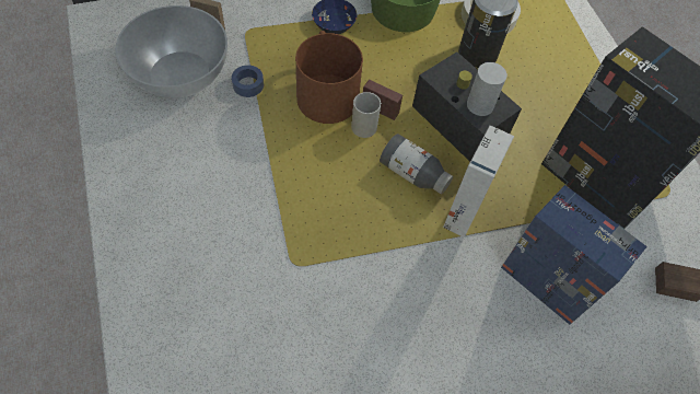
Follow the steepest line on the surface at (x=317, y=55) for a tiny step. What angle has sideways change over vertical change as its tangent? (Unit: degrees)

0°

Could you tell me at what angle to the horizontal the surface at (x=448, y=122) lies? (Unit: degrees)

90°

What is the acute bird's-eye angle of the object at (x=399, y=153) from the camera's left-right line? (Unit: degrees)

37°

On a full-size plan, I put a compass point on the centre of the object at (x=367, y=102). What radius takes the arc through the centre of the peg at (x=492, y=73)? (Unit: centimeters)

16.1 cm

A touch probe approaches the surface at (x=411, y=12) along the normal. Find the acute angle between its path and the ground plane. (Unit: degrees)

3°

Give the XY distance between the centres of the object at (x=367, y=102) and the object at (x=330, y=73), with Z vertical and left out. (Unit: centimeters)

7.7 cm

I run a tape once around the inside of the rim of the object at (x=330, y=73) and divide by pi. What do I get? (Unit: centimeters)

9.3 cm

